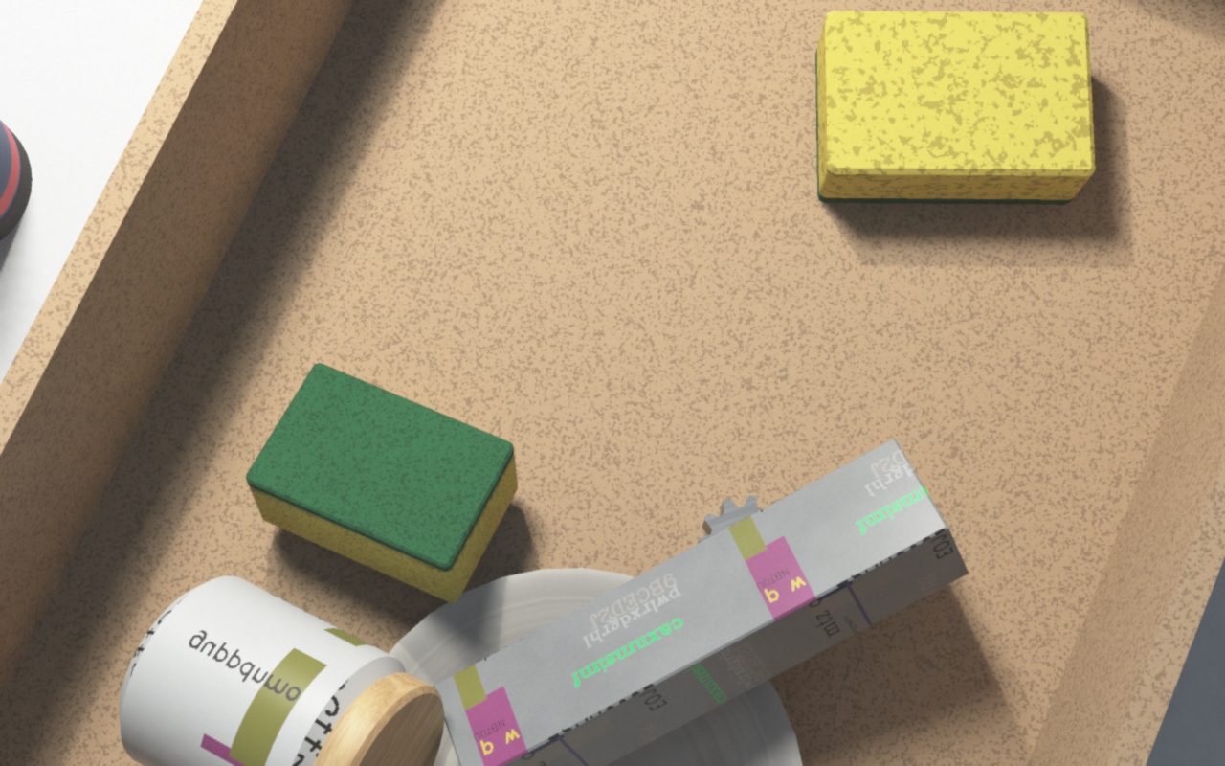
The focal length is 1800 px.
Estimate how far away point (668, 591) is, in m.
0.654
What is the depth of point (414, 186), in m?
0.747
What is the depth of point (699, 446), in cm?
72.5
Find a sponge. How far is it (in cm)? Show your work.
Pixel: (953, 107)
Edges: (816, 108), (1091, 108)
Span in the image = 1091 - 816 = 275 px
Real span ≈ 10.8 cm
Distance = focal length * real span / span in the image = 1800 * 10.8 / 275 = 70.7 cm
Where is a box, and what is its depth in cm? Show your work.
Pixel: (707, 621)
Edges: (457, 756), (934, 504)
Span in the image = sqrt((934 - 457)^2 + (756 - 504)^2) = 539 px
Real span ≈ 19.4 cm
Distance = focal length * real span / span in the image = 1800 * 19.4 / 539 = 64.8 cm
